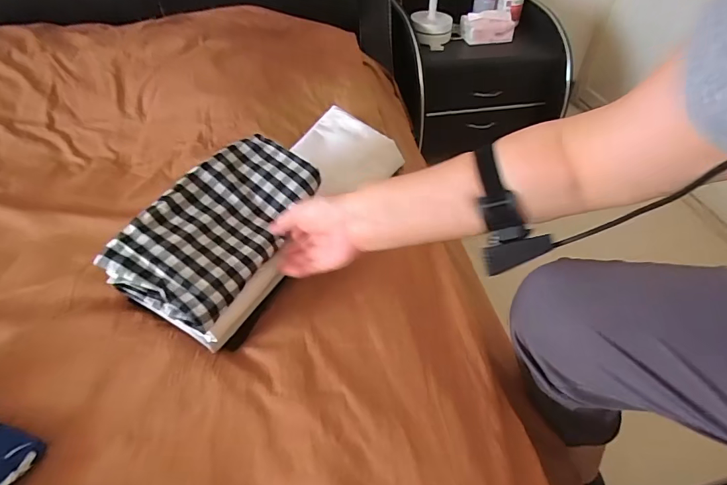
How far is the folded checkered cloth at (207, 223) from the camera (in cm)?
50.2
